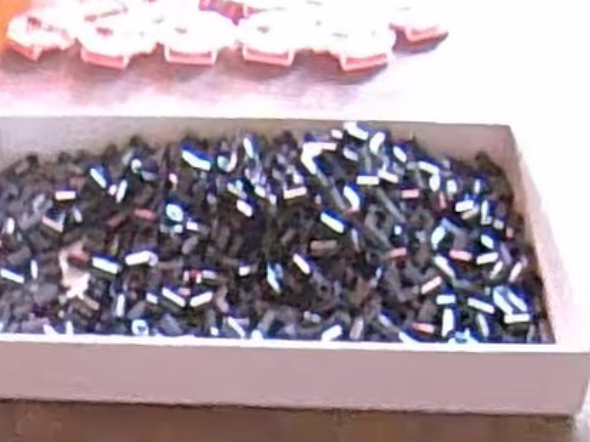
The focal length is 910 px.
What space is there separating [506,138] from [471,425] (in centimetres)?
18.2

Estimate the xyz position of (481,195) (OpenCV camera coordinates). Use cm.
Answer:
(9.3, -1.3, 46.9)

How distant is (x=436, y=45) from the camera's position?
2.110 ft

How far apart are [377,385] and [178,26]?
353mm

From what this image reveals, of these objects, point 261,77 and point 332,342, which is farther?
point 261,77

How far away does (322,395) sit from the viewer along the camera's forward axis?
367 millimetres

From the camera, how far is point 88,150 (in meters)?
0.497

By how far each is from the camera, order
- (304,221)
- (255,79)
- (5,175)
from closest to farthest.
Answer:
(304,221), (5,175), (255,79)

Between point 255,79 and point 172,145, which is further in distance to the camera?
point 255,79

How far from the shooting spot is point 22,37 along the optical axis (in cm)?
62.7

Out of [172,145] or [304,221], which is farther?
[172,145]

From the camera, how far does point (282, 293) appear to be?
404 mm

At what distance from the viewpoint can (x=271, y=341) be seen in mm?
372

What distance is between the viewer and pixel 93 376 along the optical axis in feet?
1.228

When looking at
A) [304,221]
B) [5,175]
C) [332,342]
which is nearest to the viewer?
[332,342]

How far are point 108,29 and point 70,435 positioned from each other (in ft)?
1.122

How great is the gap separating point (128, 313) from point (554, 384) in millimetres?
174

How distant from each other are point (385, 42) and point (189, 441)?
1.145 feet

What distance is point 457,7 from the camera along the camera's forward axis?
687 millimetres

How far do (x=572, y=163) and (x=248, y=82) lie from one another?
210 millimetres

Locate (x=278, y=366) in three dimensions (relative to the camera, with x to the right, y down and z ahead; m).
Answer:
(-0.007, 0.059, 0.369)

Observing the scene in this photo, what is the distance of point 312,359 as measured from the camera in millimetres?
368

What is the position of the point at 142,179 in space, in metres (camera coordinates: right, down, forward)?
(-0.078, -0.021, 0.459)
